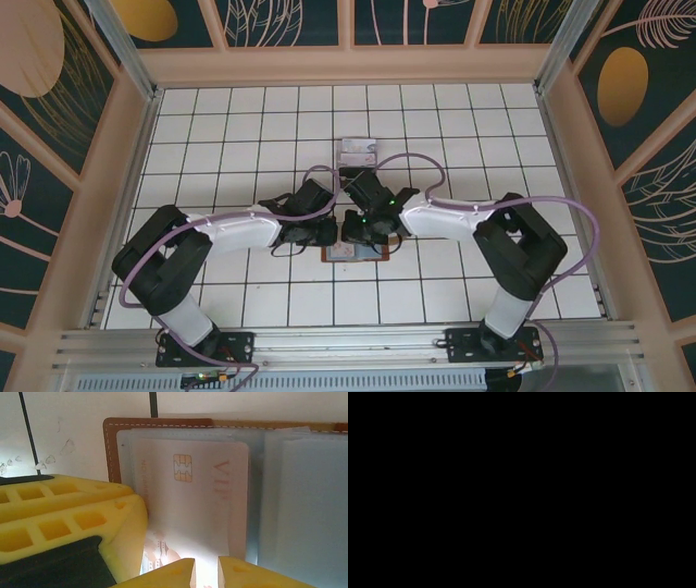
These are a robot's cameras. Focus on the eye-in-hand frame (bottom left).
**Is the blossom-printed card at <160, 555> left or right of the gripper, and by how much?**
0.9 in to the left

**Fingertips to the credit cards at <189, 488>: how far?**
around 1.3 in

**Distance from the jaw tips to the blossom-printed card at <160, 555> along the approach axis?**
around 0.9 in

